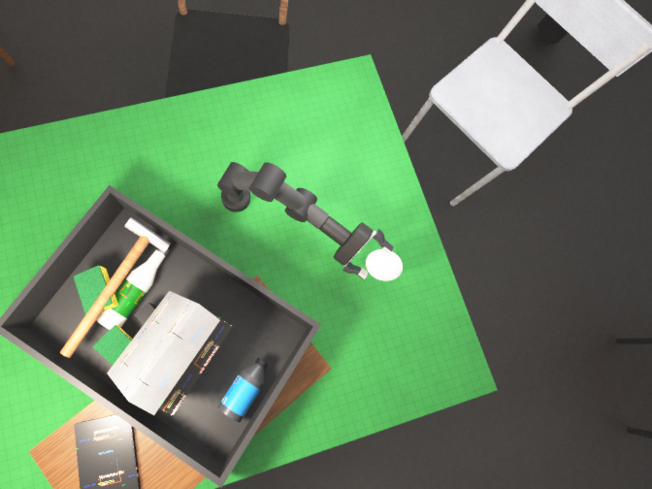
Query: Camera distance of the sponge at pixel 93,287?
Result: 0.956 m
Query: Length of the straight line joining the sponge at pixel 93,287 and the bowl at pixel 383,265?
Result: 0.684 m
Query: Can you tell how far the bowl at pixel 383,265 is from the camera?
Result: 1.071 m
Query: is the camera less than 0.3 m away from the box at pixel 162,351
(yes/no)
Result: No
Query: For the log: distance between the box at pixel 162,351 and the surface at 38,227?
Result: 0.551 m
